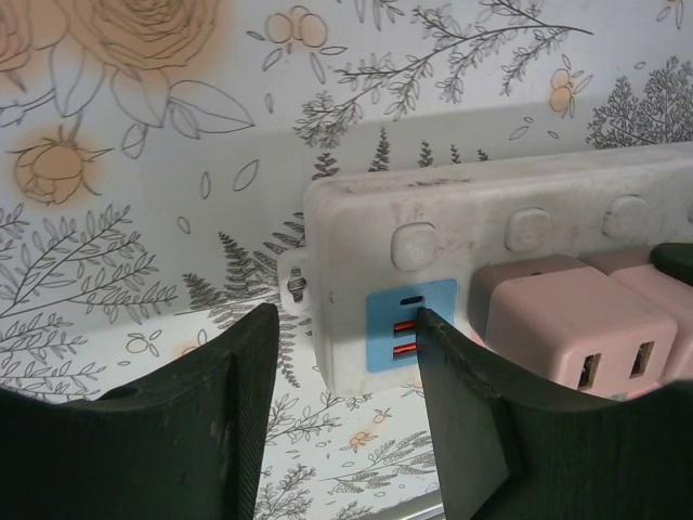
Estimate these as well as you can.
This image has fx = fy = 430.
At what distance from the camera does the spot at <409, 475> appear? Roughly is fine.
24 centimeters
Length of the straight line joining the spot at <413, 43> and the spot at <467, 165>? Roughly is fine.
5 centimeters
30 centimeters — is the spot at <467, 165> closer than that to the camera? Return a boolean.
true
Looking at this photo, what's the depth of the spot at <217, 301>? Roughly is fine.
16 centimeters
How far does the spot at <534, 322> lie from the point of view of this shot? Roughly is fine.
12 centimeters
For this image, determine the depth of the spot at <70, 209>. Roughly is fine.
13 centimeters
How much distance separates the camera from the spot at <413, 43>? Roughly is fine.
14 centimeters
